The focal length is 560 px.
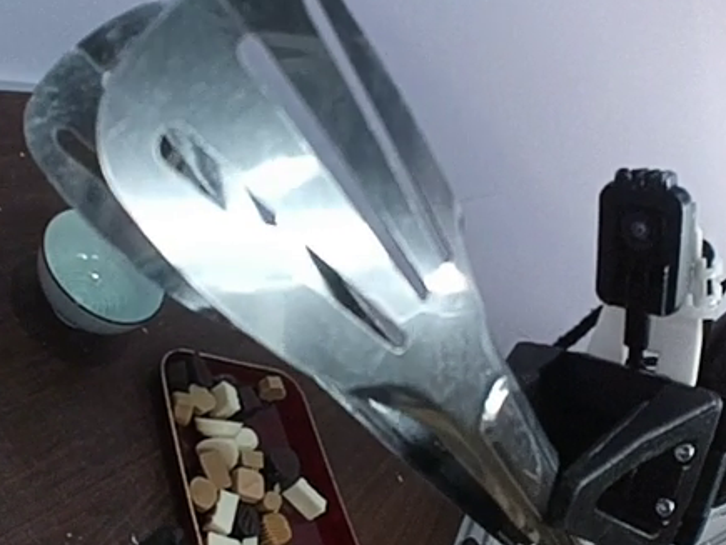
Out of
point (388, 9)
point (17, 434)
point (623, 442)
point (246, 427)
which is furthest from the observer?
point (388, 9)

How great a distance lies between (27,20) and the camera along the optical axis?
0.49 m

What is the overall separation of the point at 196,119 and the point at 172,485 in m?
0.39

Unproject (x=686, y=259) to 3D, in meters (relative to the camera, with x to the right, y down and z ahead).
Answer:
(0.119, -0.005, 0.183)

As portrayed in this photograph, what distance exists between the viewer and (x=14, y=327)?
14.46 inches

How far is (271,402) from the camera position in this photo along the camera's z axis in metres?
0.54

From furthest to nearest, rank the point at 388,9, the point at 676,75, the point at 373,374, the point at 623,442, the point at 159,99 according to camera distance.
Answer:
the point at 388,9
the point at 676,75
the point at 623,442
the point at 373,374
the point at 159,99

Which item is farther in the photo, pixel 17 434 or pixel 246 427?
pixel 246 427

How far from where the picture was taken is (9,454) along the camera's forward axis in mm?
305

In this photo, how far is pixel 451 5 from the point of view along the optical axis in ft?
2.10

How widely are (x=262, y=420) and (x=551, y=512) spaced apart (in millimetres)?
414

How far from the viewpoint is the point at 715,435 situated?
6.78 inches

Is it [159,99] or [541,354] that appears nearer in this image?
[159,99]

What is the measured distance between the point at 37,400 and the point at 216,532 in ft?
0.53

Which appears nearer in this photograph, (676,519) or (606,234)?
(676,519)

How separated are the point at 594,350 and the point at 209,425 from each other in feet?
1.05

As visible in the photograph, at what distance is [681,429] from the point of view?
15.3 cm

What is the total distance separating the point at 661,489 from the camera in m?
0.16

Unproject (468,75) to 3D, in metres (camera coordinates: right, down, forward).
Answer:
(0.127, -0.241, 0.651)

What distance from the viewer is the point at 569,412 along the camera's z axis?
21.0 cm

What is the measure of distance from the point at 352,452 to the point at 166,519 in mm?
259

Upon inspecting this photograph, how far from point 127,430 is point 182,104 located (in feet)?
1.28

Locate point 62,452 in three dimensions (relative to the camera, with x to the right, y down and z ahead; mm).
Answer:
(-208, 123, 337)
